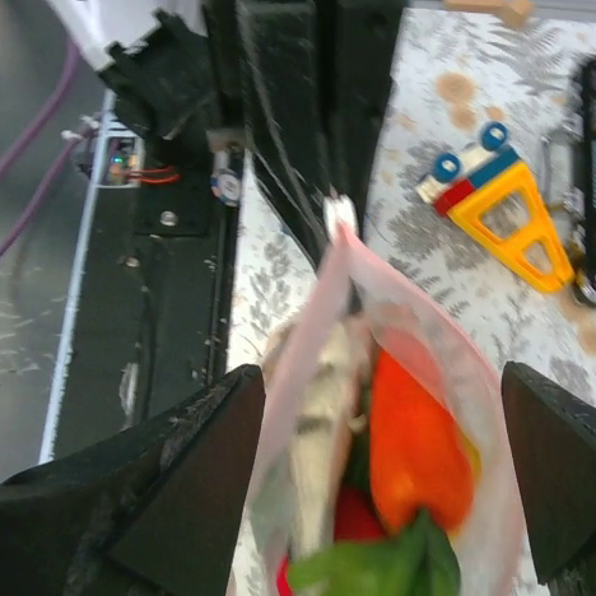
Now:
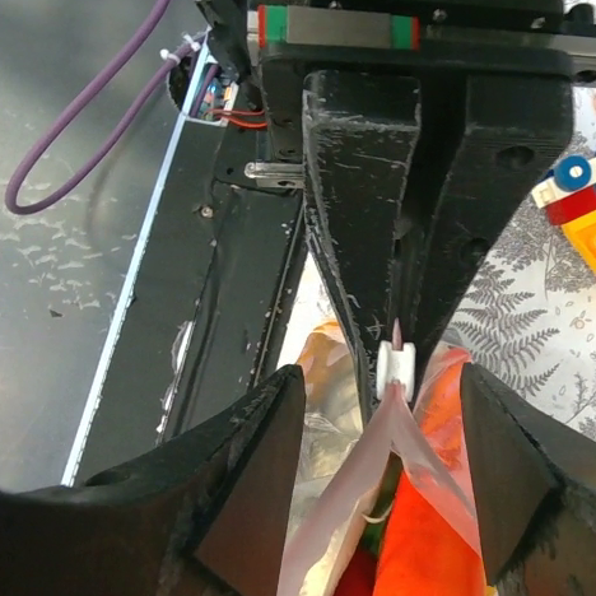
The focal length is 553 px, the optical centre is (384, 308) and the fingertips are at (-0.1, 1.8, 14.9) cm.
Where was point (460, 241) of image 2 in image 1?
[361, 108]
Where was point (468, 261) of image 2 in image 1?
[368, 125]
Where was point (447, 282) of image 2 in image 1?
[362, 148]
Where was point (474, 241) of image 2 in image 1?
[369, 108]
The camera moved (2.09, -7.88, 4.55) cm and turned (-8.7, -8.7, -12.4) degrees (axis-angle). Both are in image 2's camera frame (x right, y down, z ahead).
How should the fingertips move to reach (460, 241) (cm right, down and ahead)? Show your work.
Same point in image 1: (361, 108)
Lens distortion: small
Without the rotation = (361, 108) rotated by (8.7, 8.7, 12.4) degrees = (503, 13)
Parallax in y = 13 − 241 = -228 px
Pixels from centre = 13 − 308 = -295 px
Depth = (focal length × move down − pixels from centre × move ahead) / parallax = (553 × (-7.88) − (-295) × 4.55) / (-228) = (-4357.64 − (-1342.25)) / (-228) = -3015.39 / (-228) = 13.2 cm
Right of the camera = (x − centre x) × depth / focal length = (460 − 384) × 13.2 / 553 = 1.8 cm
Down from the camera = (y − centre y) × depth / focal length = (241 − 308) × 13.2 / 553 = -1.6 cm
Offset = (right, down, depth) − fingertips = (1.8, -1.6, 13.2) − (-0.1, 1.8, 14.9) = (1.9, -3.4, -1.7) cm
Is that point where the fingertips would close? no
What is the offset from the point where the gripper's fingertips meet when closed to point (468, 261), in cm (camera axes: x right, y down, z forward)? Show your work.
Same point in image 1: (368, 125)
Lens distortion: small
Without the rotation = (368, 125) rotated by (8.7, 8.7, 12.4) degrees = (506, 34)
Parallax in y = 34 − 261 = -227 px
Pixels from centre = 34 − 308 = -274 px
Depth = (focal length × move down − pixels from centre × move ahead) / parallax = (553 × (-7.88) − (-274) × 4.55) / (-227) = (-4357.64 − (-1246.7)) / (-227) = -3110.94 / (-227) = 13.7 cm
Right of the camera = (x − centre x) × depth / focal length = (468 − 384) × 13.7 / 553 = 2.1 cm
Down from the camera = (y − centre y) × depth / focal length = (261 − 308) × 13.7 / 553 = -1.2 cm
Offset = (right, down, depth) − fingertips = (2.1, -1.2, 13.7) − (-0.1, 1.8, 14.9) = (2.2, -3.0, -1.2) cm
Is that point where the fingertips would close? no
